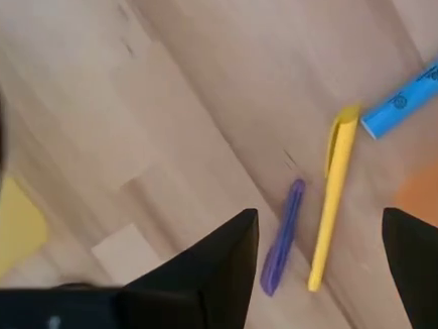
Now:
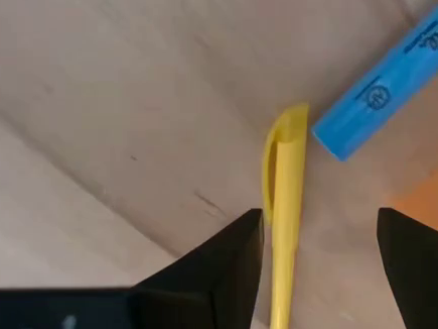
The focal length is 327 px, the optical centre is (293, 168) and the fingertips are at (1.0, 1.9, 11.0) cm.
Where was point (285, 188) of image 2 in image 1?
[340, 155]
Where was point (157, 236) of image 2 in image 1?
[254, 176]
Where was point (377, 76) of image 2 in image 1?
[401, 90]
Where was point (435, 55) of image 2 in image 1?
[434, 83]
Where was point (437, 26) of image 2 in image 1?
[436, 68]
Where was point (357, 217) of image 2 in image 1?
[381, 184]
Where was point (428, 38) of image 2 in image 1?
[431, 74]
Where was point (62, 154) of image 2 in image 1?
[220, 116]
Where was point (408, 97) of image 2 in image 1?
[419, 106]
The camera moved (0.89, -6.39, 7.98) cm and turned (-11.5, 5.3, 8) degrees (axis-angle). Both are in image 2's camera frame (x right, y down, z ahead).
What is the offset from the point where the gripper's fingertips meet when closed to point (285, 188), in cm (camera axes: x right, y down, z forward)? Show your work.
In image 1: (340, 155)
Lens distortion: small
Without the rotation = (340, 155) rotated by (11.5, -5.3, -8) degrees = (303, 84)
Disparity in y = 84 - 188 = -104 px
Pixels from centre = 84 - 168 = -84 px
Depth = (focal length · move down - pixels from centre · move ahead) / disparity = (327 · (-6.39) - (-84) · 7.98) / (-104) = (-2089.53 - (-670.32)) / (-104) = -1419.21 / (-104) = 13.6 cm
Right of the camera = (x - centre x) · depth / focal length = (285 - 293) · 13.6 / 327 = -0.3 cm
Down from the camera = (y - centre y) · depth / focal length = (188 - 168) · 13.6 / 327 = 0.8 cm
Offset = (right, down, depth) - fingertips = (-0.3, 0.8, 13.6) - (1.0, 1.9, 11.0) = (-1.3, -1.1, 2.6) cm
Is that point where the fingertips would close? no
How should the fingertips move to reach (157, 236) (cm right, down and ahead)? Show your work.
In image 1: (254, 176)
Lens distortion: small
Without the rotation = (254, 176) rotated by (11.5, -5.3, -8) degrees = (219, 117)
Disparity in y = 117 - 236 = -119 px
Pixels from centre = 117 - 168 = -51 px
Depth = (focal length · move down - pixels from centre · move ahead) / disparity = (327 · (-6.39) - (-51) · 7.98) / (-119) = (-2089.53 - (-406.98)) / (-119) = -1682.55 / (-119) = 14.1 cm
Right of the camera = (x - centre x) · depth / focal length = (157 - 293) · 14.1 / 327 = -5.9 cm
Down from the camera = (y - centre y) · depth / focal length = (236 - 168) · 14.1 / 327 = 2.9 cm
Offset = (right, down, depth) - fingertips = (-5.9, 2.9, 14.1) - (1.0, 1.9, 11.0) = (-6.9, 1.0, 3.1) cm
Is that point where the fingertips would close? no
